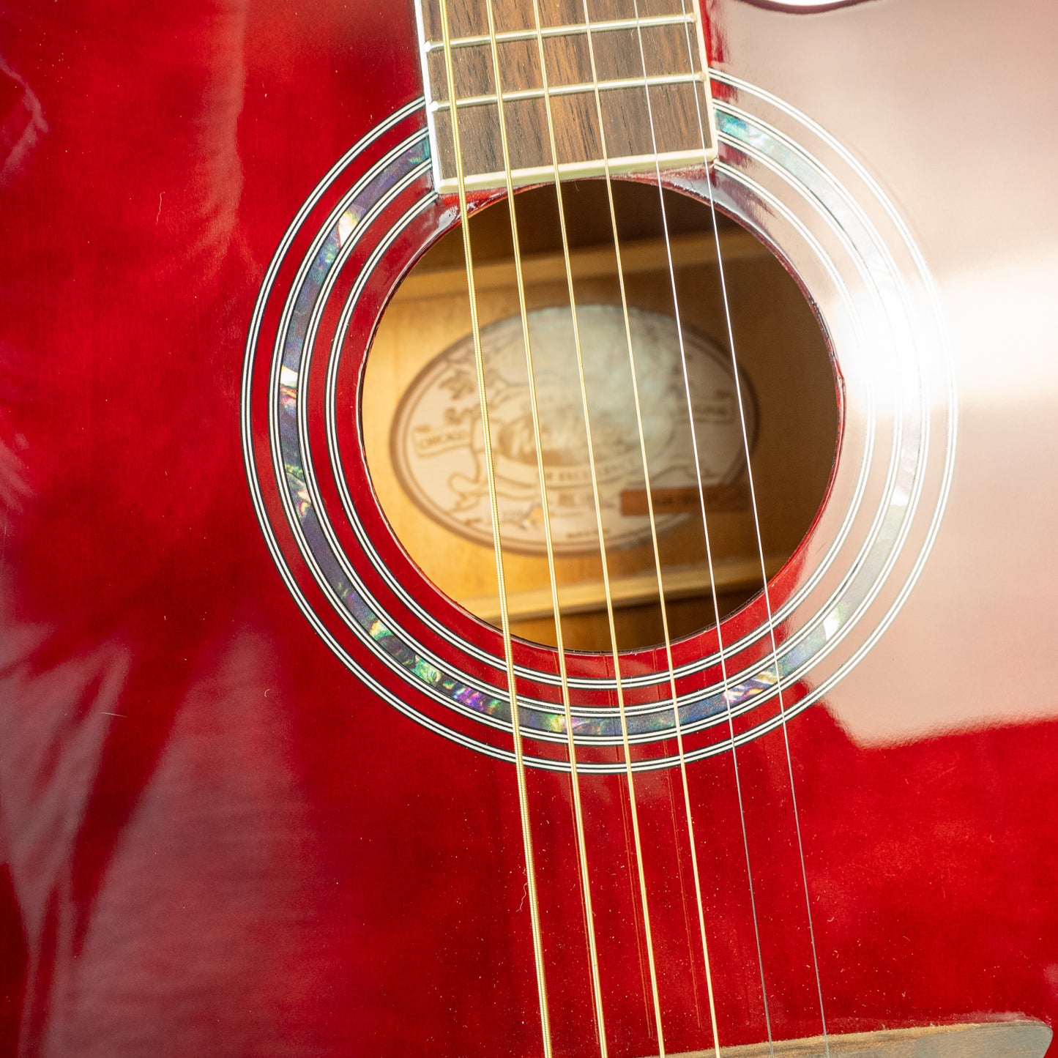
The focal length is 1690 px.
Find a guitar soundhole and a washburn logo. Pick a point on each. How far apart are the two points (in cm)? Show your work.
Guitar soundhole: pixel (665, 421), depth ~ 41.1 cm
Washburn logo: pixel (565, 451), depth ~ 41.2 cm
Gap in the image plane ~ 2.5 cm
Depth gap = 41.2 - 41.1 = 0.1 cm
Straight-line distance = sqrt(gap in the image plane**2 + depth gap**2) = sqrt(2.5**2 + 0.1**2) = 2.5 cm
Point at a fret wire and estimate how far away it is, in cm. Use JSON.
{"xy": [572, 90], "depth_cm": 31.1}
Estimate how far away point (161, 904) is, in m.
0.30
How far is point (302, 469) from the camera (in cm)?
30.4
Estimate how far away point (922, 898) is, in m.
0.31
